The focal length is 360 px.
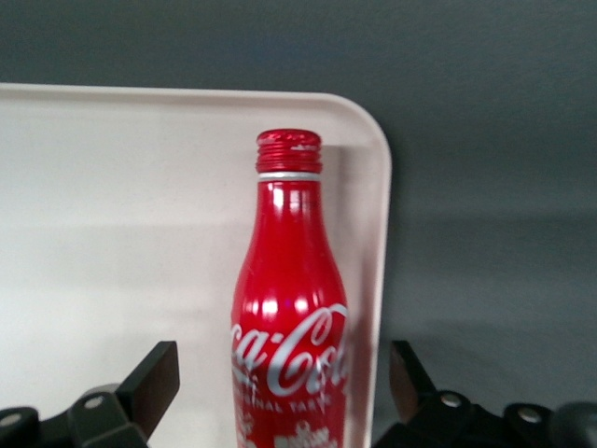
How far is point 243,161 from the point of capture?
185mm

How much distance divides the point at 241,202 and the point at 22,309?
138mm

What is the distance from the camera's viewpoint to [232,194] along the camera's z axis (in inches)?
7.35

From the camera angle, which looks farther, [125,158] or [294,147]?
[125,158]

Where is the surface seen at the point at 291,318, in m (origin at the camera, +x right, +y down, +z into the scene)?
(-0.004, 0.036, 0.136)

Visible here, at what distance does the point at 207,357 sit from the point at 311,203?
0.108 metres

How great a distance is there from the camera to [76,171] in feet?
0.627

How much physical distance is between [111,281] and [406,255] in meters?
0.158

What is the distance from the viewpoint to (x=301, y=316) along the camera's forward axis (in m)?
0.137

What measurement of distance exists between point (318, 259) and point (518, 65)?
13.7 centimetres

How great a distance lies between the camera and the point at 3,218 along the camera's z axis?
0.642ft

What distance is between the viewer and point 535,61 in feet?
0.568

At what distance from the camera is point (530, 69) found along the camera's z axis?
0.569 ft

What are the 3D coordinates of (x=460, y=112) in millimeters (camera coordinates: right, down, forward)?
(78, -55, 177)

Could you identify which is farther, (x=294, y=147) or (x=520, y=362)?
(x=520, y=362)

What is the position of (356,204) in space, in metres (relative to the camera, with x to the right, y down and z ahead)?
(0.027, -0.010, 0.183)

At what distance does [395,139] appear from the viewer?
0.180 meters

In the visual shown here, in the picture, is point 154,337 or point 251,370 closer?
point 251,370

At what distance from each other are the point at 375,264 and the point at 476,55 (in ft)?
0.374

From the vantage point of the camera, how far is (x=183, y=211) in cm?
18.9

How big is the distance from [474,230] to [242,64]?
0.473ft
